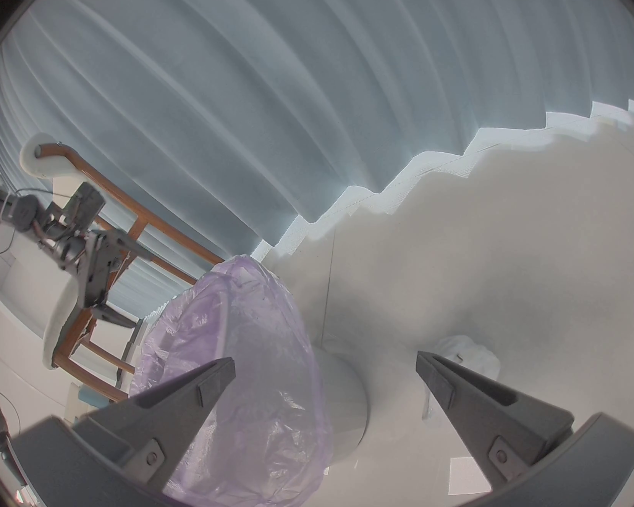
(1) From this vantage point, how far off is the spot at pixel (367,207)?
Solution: 514 millimetres.
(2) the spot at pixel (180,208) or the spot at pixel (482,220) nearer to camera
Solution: The spot at pixel (482,220).
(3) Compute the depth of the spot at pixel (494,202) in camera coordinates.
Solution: 275 millimetres.
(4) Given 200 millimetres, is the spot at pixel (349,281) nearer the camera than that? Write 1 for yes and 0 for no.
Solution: 0
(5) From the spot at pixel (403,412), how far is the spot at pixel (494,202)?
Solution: 376 millimetres.
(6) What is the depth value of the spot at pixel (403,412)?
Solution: 195 millimetres.
